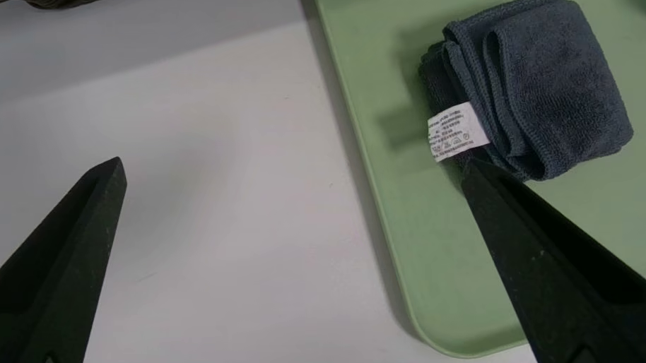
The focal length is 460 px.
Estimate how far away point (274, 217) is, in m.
0.282
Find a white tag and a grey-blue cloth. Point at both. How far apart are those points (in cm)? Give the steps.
White tag: at (456, 130), depth ≈ 24.8 cm
Grey-blue cloth: at (516, 63), depth ≈ 23.8 cm
Difference across the image ≈ 4.4 cm
Depth difference = 24.8 − 23.8 = 1.0 cm
Total distance = √(difference across the image² + depth difference²) = √(4.4² + 1.0²) = 4.5 cm
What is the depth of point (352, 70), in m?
0.285
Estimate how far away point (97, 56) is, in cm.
29.1
